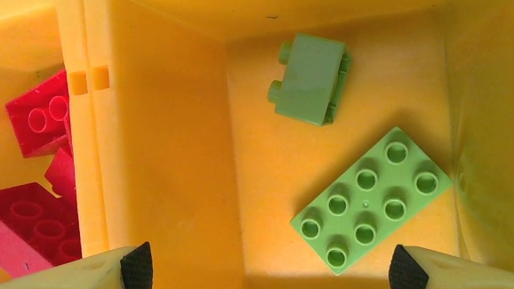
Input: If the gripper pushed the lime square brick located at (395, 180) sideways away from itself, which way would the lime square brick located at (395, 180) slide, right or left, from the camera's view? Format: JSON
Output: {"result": "right"}
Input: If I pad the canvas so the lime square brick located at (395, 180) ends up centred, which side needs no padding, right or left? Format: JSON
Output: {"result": "left"}
